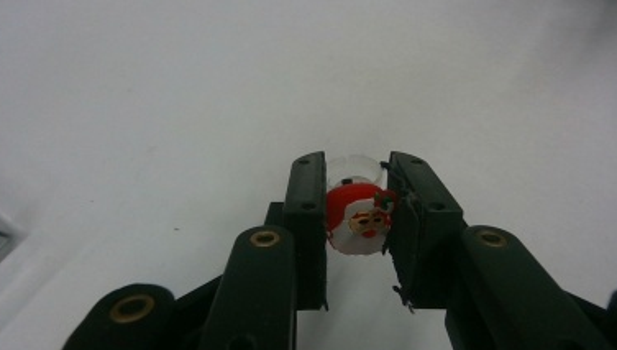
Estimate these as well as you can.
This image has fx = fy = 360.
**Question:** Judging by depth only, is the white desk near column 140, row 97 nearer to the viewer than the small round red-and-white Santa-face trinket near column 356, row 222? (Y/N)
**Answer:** N.

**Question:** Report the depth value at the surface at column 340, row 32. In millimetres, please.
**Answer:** 204

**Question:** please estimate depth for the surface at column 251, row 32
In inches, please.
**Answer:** 8.3

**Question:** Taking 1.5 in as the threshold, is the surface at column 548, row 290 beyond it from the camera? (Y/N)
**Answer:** Y.

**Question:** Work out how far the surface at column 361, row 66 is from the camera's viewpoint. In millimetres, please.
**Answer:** 190

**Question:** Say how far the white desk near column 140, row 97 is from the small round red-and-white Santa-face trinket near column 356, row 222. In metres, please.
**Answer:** 0.157

